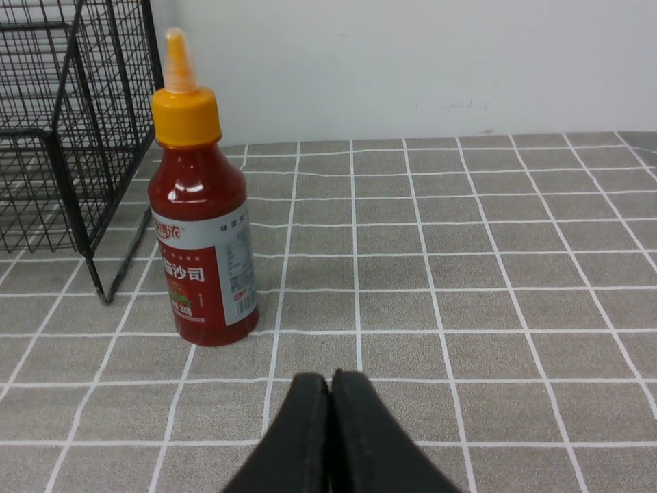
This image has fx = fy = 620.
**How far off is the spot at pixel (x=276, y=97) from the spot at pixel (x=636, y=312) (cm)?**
35.0

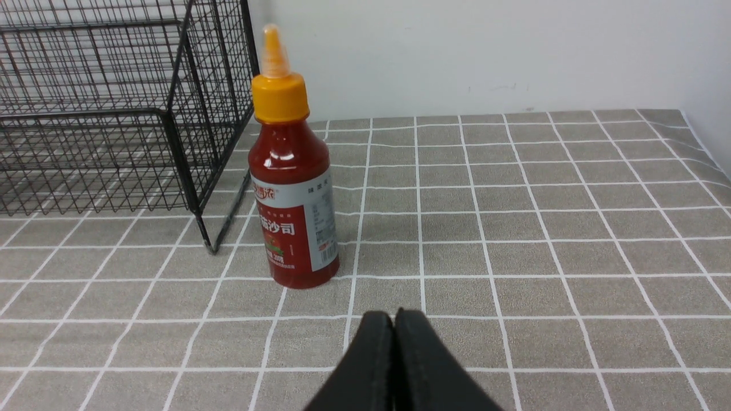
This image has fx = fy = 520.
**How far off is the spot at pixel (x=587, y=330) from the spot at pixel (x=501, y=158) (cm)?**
22.2

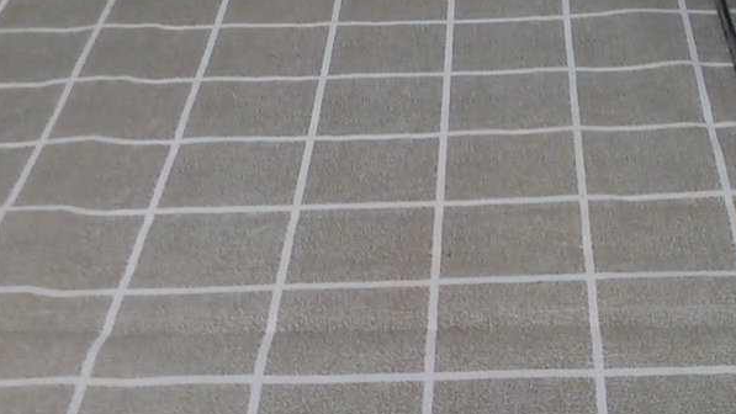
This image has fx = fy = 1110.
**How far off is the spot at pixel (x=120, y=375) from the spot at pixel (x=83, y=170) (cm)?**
10.7

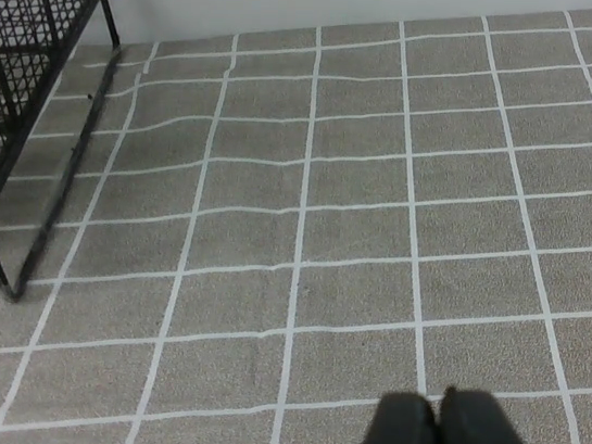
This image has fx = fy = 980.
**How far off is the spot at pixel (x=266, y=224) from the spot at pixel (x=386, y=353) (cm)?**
10.0

